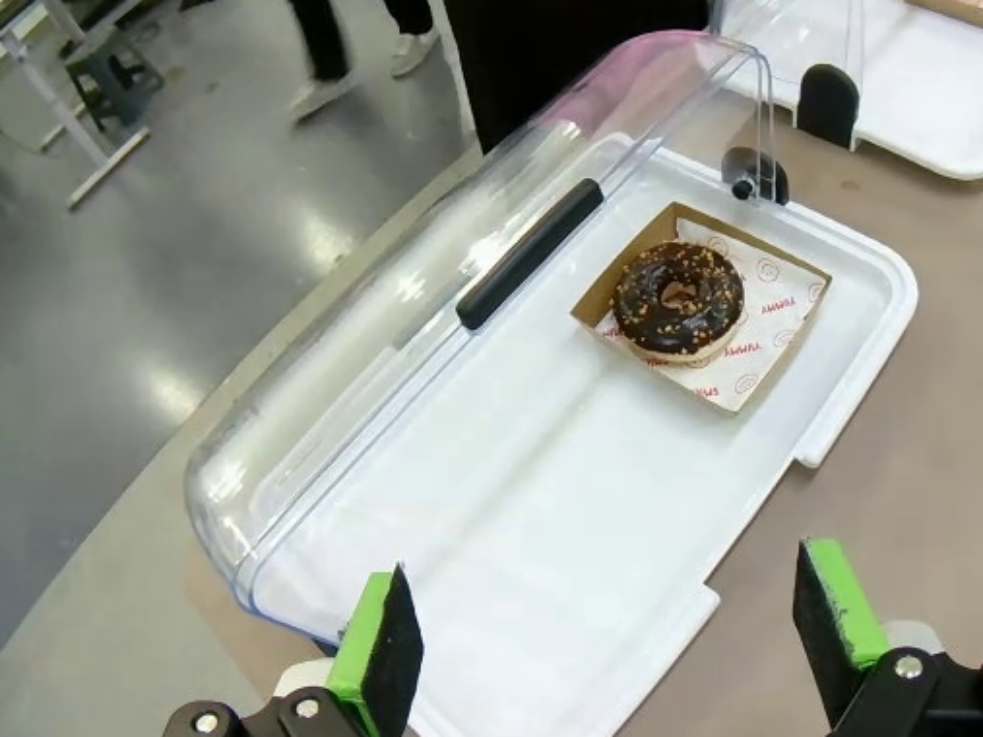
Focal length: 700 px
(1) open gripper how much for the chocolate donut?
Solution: 9.0 centimeters
